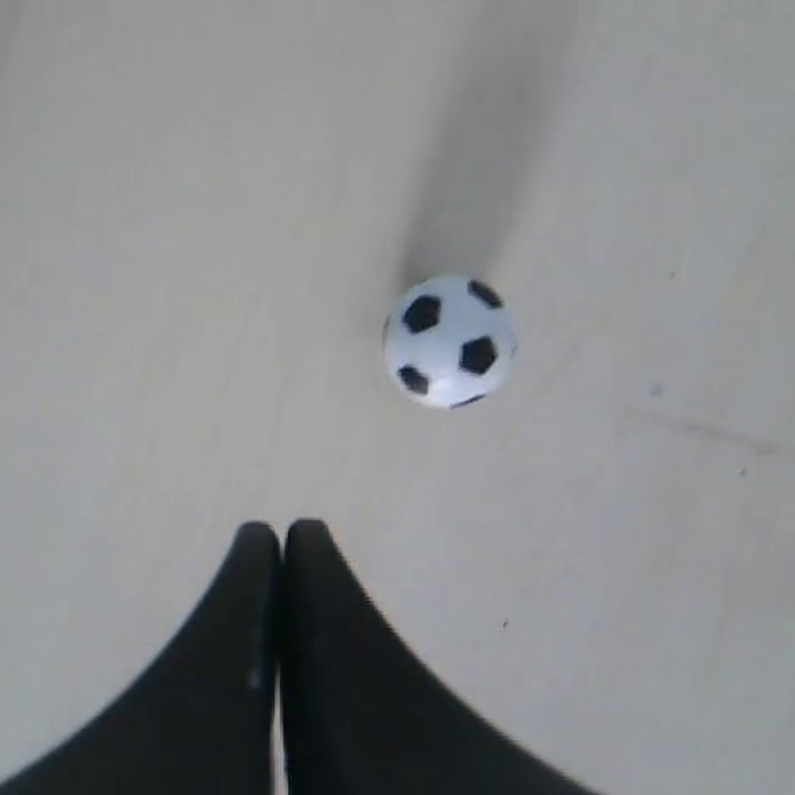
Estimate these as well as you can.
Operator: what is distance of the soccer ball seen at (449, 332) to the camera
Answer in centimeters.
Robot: Roughly 20.8 cm from the viewpoint.
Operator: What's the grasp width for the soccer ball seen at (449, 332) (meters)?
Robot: Something like 0.034 m.
